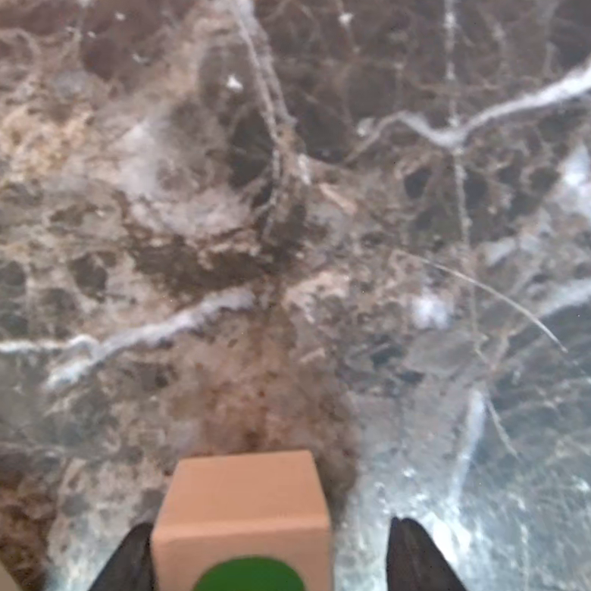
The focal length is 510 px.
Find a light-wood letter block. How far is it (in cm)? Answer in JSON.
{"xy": [242, 526], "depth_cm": 8.3}
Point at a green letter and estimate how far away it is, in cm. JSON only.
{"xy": [248, 574], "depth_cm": 8.2}
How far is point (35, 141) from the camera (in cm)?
11.1
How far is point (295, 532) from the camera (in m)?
0.083
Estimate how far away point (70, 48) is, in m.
0.111
